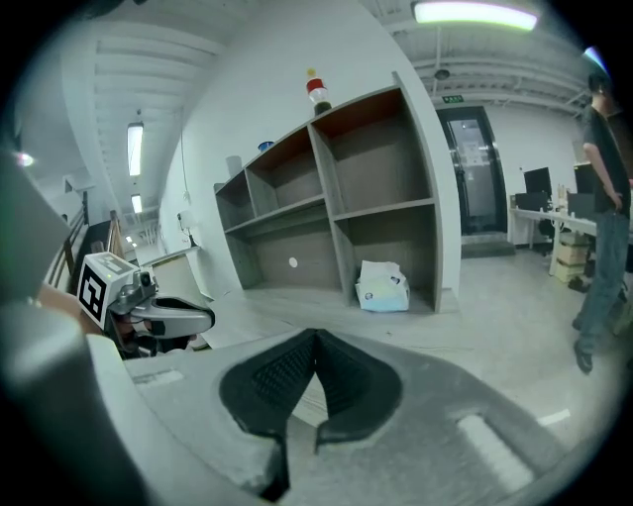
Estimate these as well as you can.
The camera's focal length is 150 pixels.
Okay, the surface at column 366, row 319 versus the surface at column 387, row 239: which one's closer to the camera? -> The surface at column 366, row 319, it seems.
The surface at column 453, row 277 is how far from the camera? -> Looks like 370 mm.
How far away from the viewer does the surface at column 432, row 238 sit? -> It's roughly 344 mm from the lens.
Report the depth value at the surface at column 359, row 312. -> Somewhere near 417 mm.
what depth is the surface at column 215, row 177 at -> It's about 852 mm away.
how far is it the surface at column 432, row 238 to the surface at column 349, row 307 -> Close to 318 mm.
